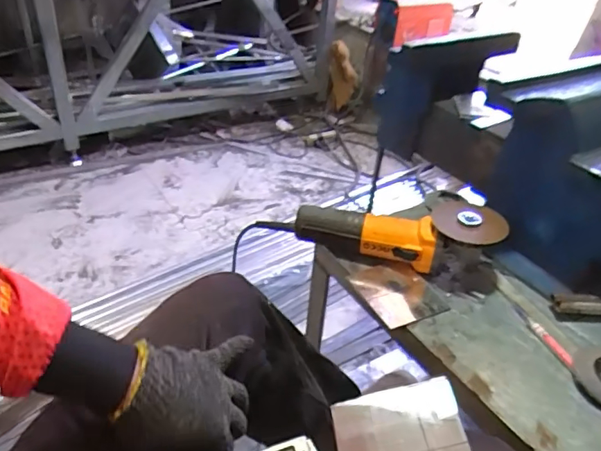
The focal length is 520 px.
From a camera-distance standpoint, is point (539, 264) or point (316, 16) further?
point (316, 16)

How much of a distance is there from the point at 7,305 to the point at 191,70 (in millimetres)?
2083

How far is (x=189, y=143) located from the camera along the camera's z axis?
2.18 meters

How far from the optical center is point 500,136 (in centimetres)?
77.8

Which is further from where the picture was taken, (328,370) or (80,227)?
(80,227)

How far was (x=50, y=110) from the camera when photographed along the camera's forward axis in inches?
72.13

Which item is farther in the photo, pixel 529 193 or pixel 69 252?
pixel 69 252

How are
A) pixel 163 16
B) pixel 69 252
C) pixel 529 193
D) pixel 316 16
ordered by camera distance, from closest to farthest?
pixel 529 193 < pixel 69 252 < pixel 163 16 < pixel 316 16

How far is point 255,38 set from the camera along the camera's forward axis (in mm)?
2491

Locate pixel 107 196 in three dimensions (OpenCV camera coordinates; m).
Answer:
(-0.702, -0.107, 1.853)

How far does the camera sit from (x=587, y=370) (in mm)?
614

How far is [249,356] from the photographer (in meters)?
0.58

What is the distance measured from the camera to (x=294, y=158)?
6.981ft

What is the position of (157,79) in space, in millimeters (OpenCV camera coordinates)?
(-629, -642, 2253)

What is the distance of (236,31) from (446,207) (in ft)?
6.57

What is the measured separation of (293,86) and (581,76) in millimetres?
1676

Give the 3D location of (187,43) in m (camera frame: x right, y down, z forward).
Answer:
(-0.537, -0.864, 2.435)

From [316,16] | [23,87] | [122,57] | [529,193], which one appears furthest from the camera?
[316,16]

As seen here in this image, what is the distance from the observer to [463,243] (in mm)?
699

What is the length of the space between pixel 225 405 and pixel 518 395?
0.34 metres

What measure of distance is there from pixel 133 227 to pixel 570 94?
1365 mm

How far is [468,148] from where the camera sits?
82.8cm

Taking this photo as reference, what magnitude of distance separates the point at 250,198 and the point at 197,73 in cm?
74.8
